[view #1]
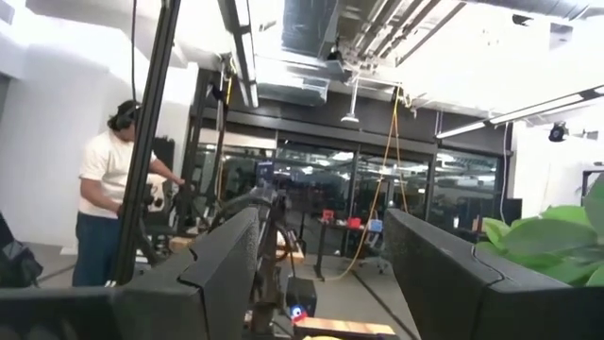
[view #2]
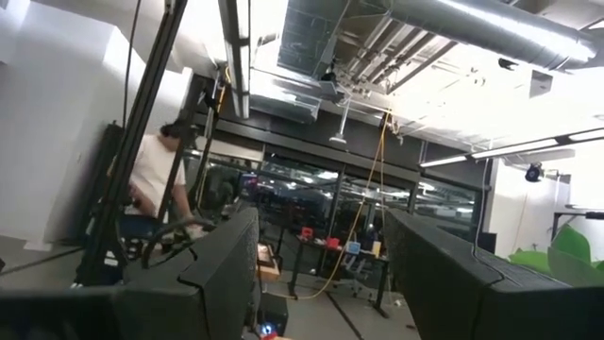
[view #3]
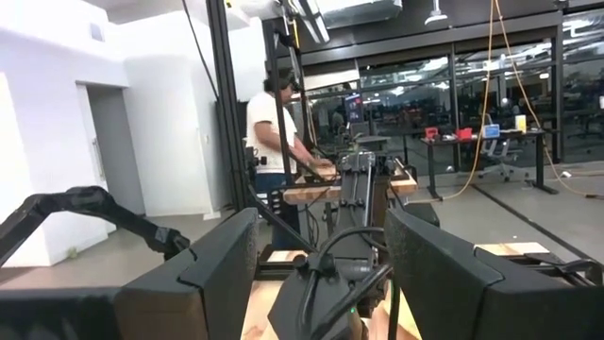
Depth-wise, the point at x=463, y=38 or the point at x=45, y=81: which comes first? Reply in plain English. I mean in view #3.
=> The point at x=45, y=81 is closer.
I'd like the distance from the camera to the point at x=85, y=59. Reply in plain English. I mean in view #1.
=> Roughly 11.8 feet.
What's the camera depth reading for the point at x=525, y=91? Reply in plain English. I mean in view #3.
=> 13.4 feet, roughly.
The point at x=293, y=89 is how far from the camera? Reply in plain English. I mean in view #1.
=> Its depth is about 15.0 feet.
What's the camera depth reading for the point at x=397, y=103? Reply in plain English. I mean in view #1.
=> It's about 16.3 feet away.
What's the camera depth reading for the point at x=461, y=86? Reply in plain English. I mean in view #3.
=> Approximately 13.9 feet.
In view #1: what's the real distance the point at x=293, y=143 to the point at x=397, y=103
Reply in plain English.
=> Somewhere around 5.9 feet.
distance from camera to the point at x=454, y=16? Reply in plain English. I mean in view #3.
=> Approximately 13.5 feet.
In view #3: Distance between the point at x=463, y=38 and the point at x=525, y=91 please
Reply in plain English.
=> About 3.6 feet, straight-line.
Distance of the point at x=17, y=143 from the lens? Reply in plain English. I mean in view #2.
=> It's 11.0 feet away.
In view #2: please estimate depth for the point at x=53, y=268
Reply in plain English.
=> Depth: 9.9 feet.
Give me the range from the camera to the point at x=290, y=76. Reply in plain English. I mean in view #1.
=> Roughly 13.7 feet.
